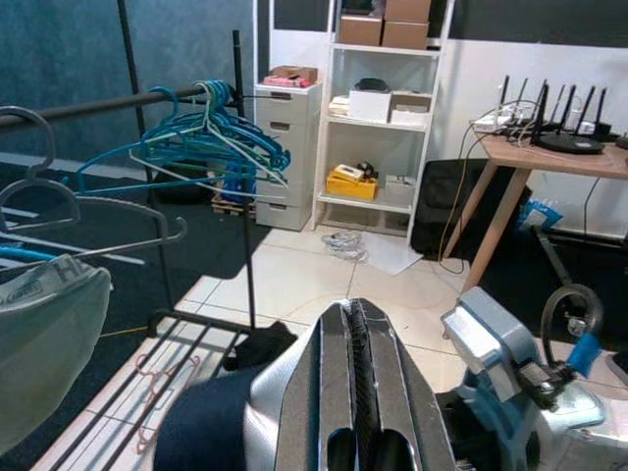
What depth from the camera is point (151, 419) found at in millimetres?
1101

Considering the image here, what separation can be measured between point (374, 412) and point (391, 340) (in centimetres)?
1.9

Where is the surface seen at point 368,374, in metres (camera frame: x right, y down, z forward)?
(0.010, 0.028, 0.078)

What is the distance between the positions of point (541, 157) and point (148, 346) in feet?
4.496

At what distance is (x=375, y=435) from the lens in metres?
0.068

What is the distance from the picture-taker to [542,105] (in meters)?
1.325

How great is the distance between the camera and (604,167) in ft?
3.685

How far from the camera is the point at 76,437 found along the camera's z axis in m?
1.044

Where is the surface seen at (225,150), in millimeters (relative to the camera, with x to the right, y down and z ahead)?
(-192, -174, 816)

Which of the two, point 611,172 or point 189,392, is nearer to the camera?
point 189,392

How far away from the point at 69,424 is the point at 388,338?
51.09 inches

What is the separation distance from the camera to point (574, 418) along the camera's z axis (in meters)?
0.227

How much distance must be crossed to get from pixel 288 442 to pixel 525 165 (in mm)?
1237

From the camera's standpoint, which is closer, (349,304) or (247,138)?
(349,304)

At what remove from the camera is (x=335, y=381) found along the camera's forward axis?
0.251ft

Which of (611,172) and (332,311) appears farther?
(611,172)

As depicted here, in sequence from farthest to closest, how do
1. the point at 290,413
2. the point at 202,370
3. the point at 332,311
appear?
the point at 202,370 → the point at 332,311 → the point at 290,413

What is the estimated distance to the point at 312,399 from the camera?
0.075m

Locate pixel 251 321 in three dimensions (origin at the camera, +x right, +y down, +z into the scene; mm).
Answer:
(-212, 277, 1261)

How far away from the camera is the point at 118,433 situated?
1.060 m

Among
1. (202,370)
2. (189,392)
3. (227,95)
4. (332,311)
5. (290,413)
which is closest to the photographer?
(290,413)

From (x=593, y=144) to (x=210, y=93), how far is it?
119.8 centimetres
